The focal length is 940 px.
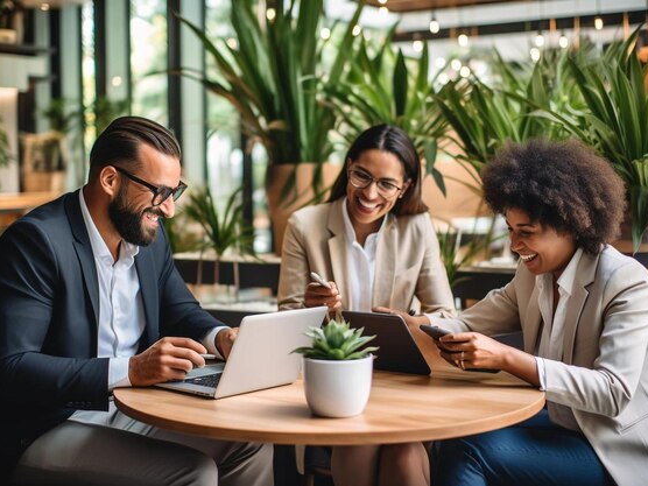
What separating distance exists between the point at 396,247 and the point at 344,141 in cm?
150

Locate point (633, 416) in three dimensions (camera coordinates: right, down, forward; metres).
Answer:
(0.75, 0.42, 2.30)

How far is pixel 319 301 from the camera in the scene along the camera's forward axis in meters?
2.77

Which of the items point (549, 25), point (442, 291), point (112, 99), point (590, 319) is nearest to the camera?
point (590, 319)

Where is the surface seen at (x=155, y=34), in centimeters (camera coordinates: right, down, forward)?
(-161, -200, 903)

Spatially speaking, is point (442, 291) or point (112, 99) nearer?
point (442, 291)

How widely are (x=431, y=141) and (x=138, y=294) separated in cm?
171

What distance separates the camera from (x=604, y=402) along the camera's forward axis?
220 cm

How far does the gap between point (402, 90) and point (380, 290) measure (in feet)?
3.93

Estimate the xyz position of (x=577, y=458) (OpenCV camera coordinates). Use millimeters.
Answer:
(615, 523, 2284)

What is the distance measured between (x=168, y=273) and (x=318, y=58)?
6.61 feet

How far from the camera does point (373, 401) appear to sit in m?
2.12

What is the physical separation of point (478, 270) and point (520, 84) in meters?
0.83

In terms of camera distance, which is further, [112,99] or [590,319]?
[112,99]

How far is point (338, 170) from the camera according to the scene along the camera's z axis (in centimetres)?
452

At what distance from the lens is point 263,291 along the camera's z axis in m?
7.25

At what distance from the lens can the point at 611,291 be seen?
2319 millimetres

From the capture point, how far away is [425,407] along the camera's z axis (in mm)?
2056

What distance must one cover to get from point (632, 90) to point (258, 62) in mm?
1949

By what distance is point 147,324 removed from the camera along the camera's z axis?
8.71ft

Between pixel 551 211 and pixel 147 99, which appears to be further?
pixel 147 99

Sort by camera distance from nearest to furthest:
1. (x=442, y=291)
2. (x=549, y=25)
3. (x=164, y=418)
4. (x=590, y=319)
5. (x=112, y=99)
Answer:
1. (x=164, y=418)
2. (x=590, y=319)
3. (x=442, y=291)
4. (x=549, y=25)
5. (x=112, y=99)

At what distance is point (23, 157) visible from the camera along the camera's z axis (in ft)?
30.7
